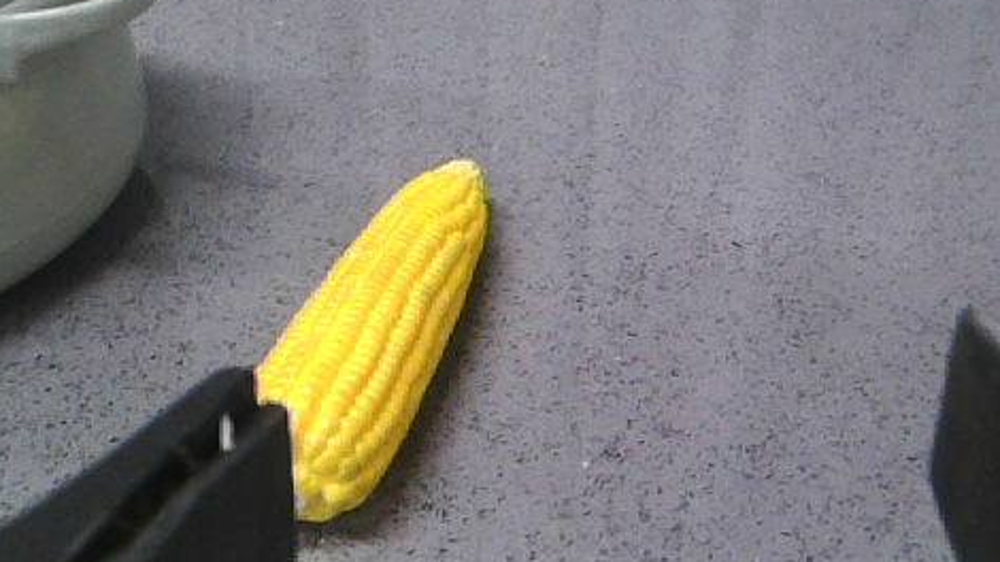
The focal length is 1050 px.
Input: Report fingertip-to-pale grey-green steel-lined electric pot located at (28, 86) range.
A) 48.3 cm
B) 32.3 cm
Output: B) 32.3 cm
